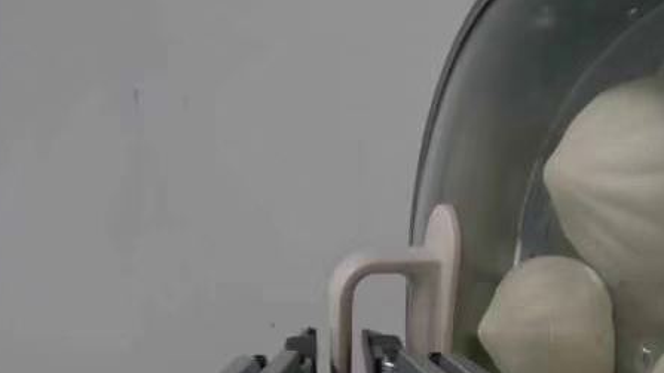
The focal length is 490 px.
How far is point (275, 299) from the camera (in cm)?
48.5
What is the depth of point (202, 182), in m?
0.474
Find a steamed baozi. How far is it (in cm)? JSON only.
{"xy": [655, 173], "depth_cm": 15.4}
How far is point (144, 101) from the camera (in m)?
0.467
